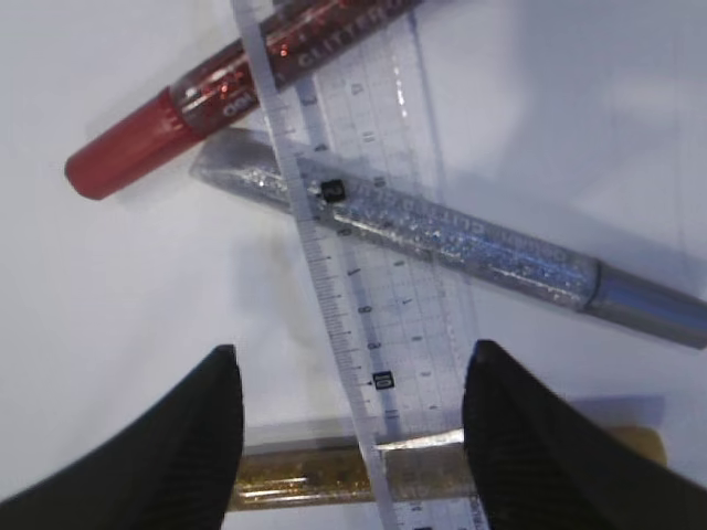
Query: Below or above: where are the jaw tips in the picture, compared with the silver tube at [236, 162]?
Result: below
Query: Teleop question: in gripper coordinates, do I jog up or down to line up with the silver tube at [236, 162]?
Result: up
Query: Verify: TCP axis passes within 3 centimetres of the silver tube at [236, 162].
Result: no
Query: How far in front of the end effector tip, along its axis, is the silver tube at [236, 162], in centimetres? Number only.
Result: 2.2
